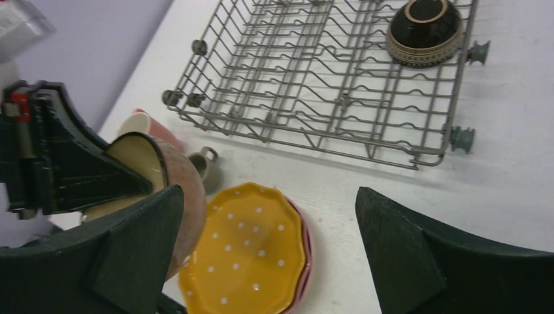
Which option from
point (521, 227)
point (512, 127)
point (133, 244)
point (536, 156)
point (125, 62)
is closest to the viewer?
point (133, 244)

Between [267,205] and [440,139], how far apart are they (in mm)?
258

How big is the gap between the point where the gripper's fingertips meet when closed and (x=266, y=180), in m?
0.33

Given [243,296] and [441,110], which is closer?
[243,296]

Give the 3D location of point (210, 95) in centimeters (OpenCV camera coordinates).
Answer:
(-13.5, -12.9, 59.8)

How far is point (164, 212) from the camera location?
12.2 centimetres

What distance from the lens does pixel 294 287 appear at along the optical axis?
323mm

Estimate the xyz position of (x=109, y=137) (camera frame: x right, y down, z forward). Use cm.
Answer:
(-40.8, -4.8, 69.4)

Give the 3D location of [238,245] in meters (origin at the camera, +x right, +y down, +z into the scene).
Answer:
(-0.050, 0.123, 0.393)

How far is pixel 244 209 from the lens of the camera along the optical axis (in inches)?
16.33

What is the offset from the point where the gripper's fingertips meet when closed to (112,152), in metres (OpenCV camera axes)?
(-0.142, -0.022, 0.103)

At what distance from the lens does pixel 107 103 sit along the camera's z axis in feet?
2.46

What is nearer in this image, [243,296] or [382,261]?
[382,261]

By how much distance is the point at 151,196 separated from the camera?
0.410 feet

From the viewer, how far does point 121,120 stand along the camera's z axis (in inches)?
27.64

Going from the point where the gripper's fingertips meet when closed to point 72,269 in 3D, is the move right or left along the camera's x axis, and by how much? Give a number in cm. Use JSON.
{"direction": "left", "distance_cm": 4.5}

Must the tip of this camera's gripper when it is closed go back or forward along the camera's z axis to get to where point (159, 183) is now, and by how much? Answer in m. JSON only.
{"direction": "forward", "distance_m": 0.123}

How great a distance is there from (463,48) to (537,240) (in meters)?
0.24

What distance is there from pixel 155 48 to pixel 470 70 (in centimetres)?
73.6

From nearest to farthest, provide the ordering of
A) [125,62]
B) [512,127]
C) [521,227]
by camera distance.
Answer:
[521,227] < [512,127] < [125,62]

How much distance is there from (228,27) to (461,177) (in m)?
0.58

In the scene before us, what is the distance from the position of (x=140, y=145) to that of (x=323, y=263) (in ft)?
0.92

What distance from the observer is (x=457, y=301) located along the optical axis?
6.9cm

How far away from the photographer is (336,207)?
0.41 meters

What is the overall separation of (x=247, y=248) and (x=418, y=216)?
1.031 ft

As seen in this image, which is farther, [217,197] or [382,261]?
[217,197]

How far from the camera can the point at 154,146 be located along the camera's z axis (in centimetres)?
21.2
